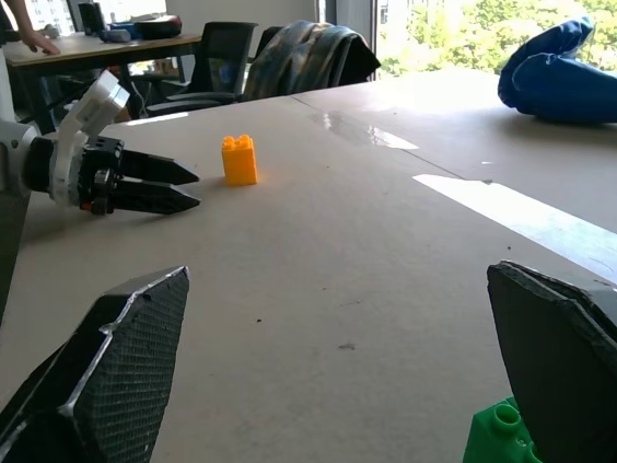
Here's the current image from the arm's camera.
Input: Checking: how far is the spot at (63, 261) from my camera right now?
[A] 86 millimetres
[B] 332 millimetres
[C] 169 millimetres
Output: [B]
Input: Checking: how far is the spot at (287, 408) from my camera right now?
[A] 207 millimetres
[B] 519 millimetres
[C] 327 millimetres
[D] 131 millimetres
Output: [A]
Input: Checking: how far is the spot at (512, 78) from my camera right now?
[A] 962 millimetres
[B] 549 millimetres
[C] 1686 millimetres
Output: [B]
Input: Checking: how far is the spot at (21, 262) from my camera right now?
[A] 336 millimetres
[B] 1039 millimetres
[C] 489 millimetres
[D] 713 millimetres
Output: [A]
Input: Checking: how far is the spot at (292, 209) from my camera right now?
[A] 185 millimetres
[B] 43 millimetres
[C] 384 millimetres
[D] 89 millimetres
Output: [C]
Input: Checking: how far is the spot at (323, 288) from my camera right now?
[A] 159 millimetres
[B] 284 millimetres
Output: [B]
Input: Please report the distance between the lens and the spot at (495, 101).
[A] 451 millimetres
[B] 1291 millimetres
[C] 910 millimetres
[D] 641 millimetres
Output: [D]
